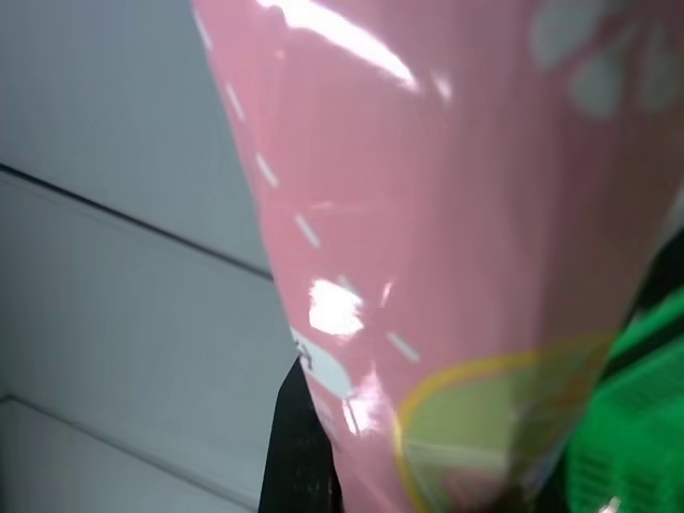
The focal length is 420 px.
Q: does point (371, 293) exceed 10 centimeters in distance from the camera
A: No
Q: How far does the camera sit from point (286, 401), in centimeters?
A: Approx. 6.8 centimeters
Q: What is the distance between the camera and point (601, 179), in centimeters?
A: Approx. 4.5 centimeters
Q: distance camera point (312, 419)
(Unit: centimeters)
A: Approx. 6.6 centimeters
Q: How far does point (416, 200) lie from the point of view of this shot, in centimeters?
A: Approx. 4.6 centimeters
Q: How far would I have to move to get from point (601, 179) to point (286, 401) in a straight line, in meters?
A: Approx. 0.054 meters
